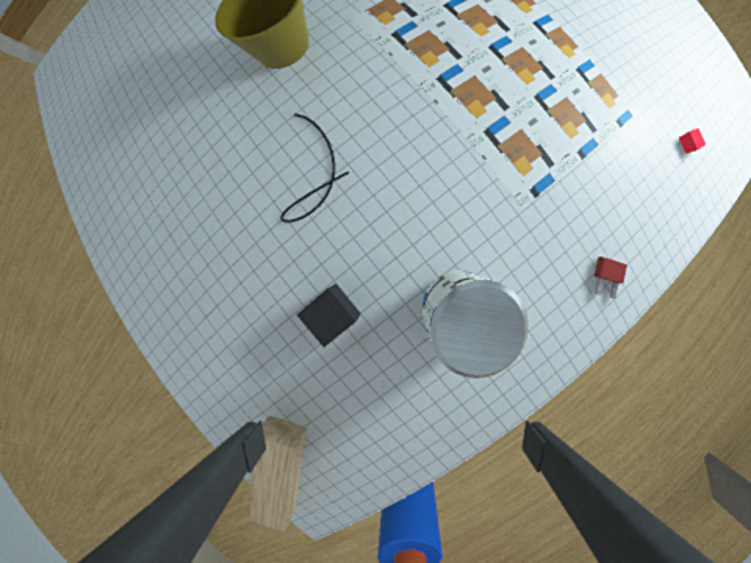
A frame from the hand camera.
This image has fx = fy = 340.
Relative move from jaws to the can?
A) 57 mm to the right, 23 mm up, 117 mm forward
B) 57 mm to the left, 23 mm up, 117 mm forward
C) 57 mm to the left, 23 mm down, 117 mm forward
D) 57 mm to the right, 23 mm down, 117 mm forward
=> A
What's the along-axis gap between the gripper tips and the cup?
A) 59 mm
B) 190 mm
C) 129 mm
D) 87 mm
=> B
How far is the charger from my fingertips?
A) 319 mm
B) 566 mm
C) 1785 mm
D) 1005 mm
=> A
Along the hand's up/down axis, how far is the point at (427, 78) from the gripper's pointing line?
A) 264 mm down
B) 264 mm up
=> B
Which ways, and how much each, should the gripper shift so its fingertips land on the sheet of paper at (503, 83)?
A) 120 mm to the left, 265 mm down, 219 mm forward
B) 120 mm to the left, 265 mm up, 219 mm forward
C) 120 mm to the right, 265 mm up, 219 mm forward
D) 120 mm to the right, 265 mm down, 219 mm forward
=> C
How far should I advance the hand so its fingertips are level with the block at (329, 315)?
A) 190 mm
B) 347 mm
=> A
What planar move lines the claw up with the cup, no forward motion?
A) 153 mm to the right, 347 mm down
B) 153 mm to the right, 347 mm up
C) 153 mm to the left, 347 mm up
D) 153 mm to the left, 347 mm down
=> C
How far do I need to slide sideways to line up with the block at (277, 474)?
A) 128 mm to the right
B) 128 mm to the left
=> B
